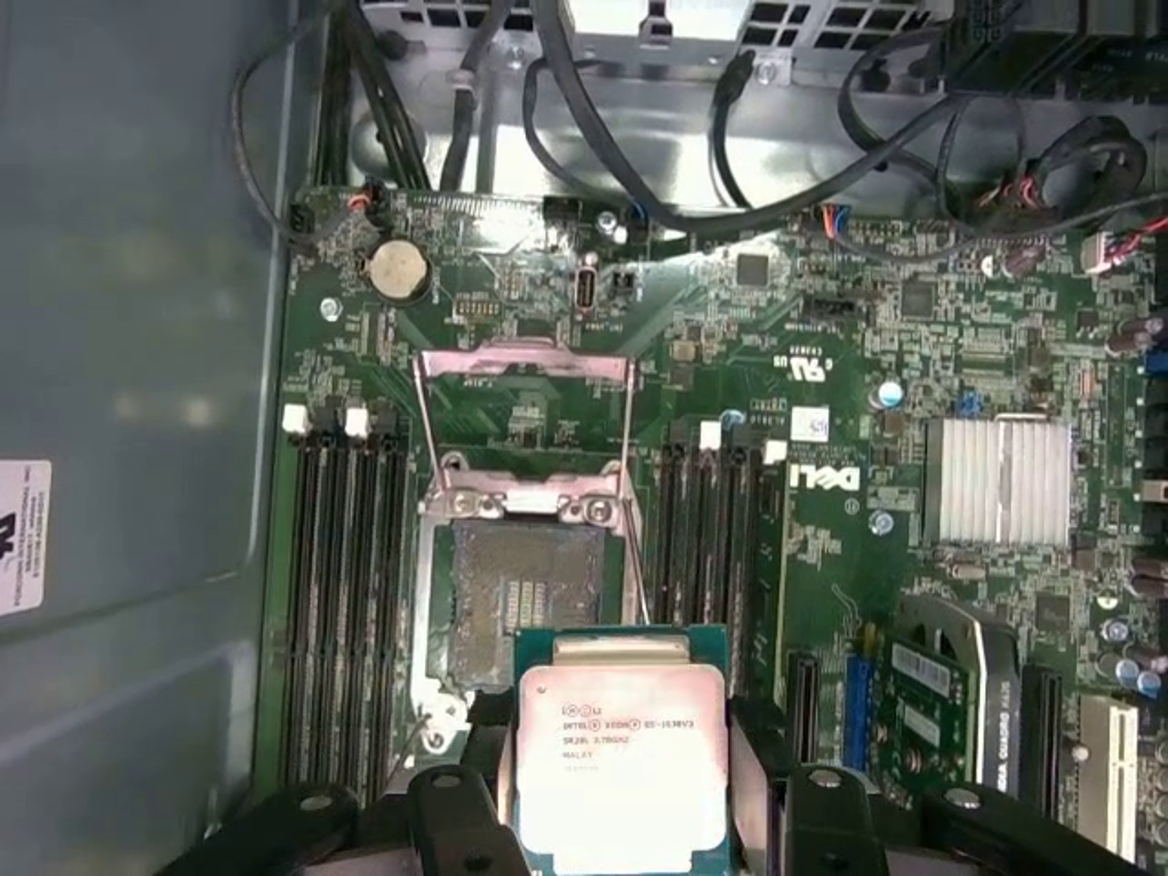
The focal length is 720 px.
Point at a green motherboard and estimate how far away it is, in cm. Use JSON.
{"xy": [719, 384], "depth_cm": 25.3}
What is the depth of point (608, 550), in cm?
24.8
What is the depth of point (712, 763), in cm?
14.1
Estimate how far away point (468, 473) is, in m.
0.239
